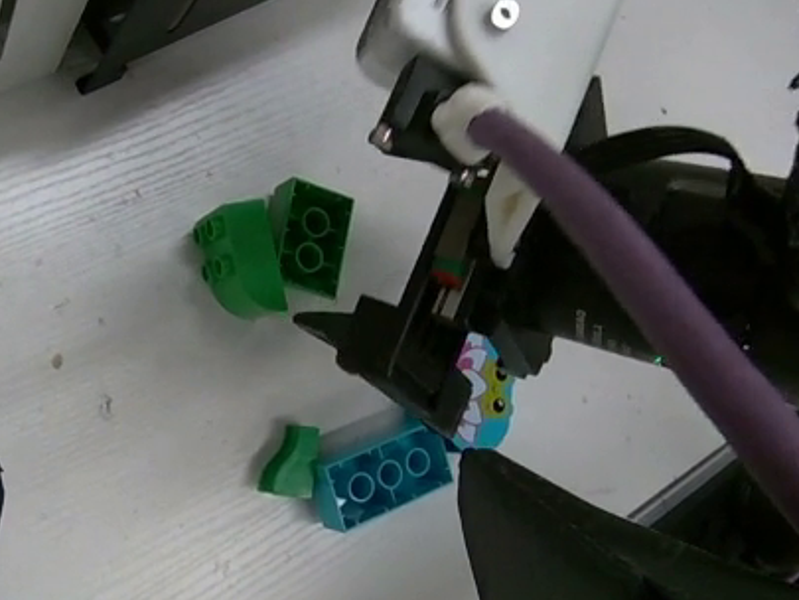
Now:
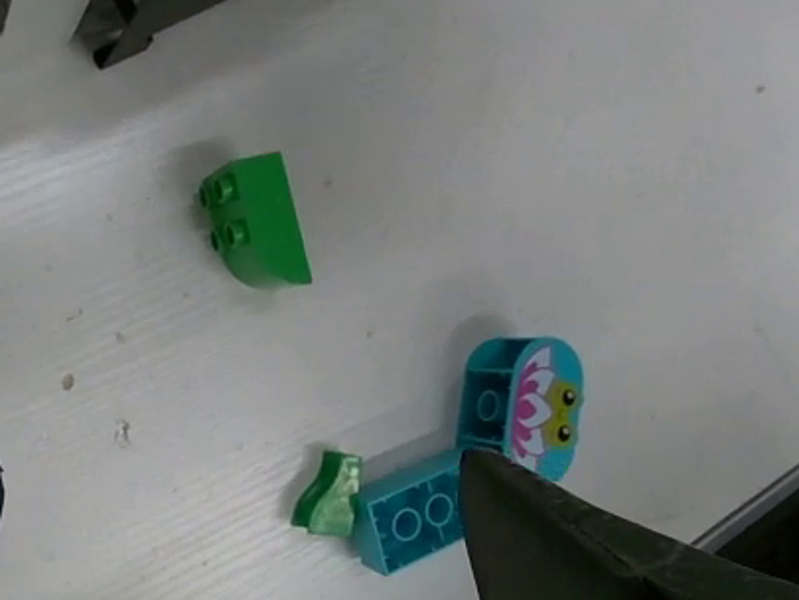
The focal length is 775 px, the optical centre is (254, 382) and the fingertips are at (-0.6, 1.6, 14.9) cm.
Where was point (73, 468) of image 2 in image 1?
[62, 438]
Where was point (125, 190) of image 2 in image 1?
[104, 196]
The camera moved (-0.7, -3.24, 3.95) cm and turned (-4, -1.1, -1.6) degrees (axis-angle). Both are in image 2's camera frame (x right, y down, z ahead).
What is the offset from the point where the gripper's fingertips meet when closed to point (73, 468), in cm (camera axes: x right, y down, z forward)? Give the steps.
Match in image 1: (62, 438)
Lens distortion: small
Without the rotation = (62, 438) rotated by (4, 1.1, 1.6) degrees = (77, 379)
Parallax in y = 379 - 468 = -89 px
Pixels from centre = 379 - 382 = -3 px
Depth = (focal length × move down - pixels from centre × move ahead) / parallax = (775 × (-3.24) - (-3) × 3.95) / (-89) = (-2511 - (-11.85)) / (-89) = -2499.15 / (-89) = 28.1 cm
Right of the camera = (x - centre x) × depth / focal length = (73 - 254) × 28.1 / 775 = -6.6 cm
Down from the camera = (y - centre y) × depth / focal length = (468 - 382) × 28.1 / 775 = 3.1 cm
From the fingertips = (right, down, depth) - fingertips = (-6.6, 3.1, 28.1) - (-0.6, 1.6, 14.9) = (-6.0, 1.5, 13.2) cm
Would the fingertips close on that exact spot? no
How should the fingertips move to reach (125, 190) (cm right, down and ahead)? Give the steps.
Match in image 1: (104, 196)
Lens distortion: small
Without the rotation = (104, 196) rotated by (4, 1.1, 1.6) degrees = (123, 134)
Parallax in y = 134 - 190 = -56 px
Pixels from centre = 134 - 382 = -248 px
Depth = (focal length × move down - pixels from centre × move ahead) / parallax = (775 × (-3.24) - (-248) × 3.95) / (-56) = (-2511 - (-979.6)) / (-56) = -1531.4 / (-56) = 27.3 cm
Right of the camera = (x - centre x) × depth / focal length = (125 - 254) × 27.3 / 775 = -4.5 cm
Down from the camera = (y - centre y) × depth / focal length = (190 - 382) × 27.3 / 775 = -6.8 cm
From the fingertips = (right, down, depth) - fingertips = (-4.5, -6.8, 27.3) - (-0.6, 1.6, 14.9) = (-3.9, -8.4, 12.4) cm
Would the fingertips close on that exact spot? no
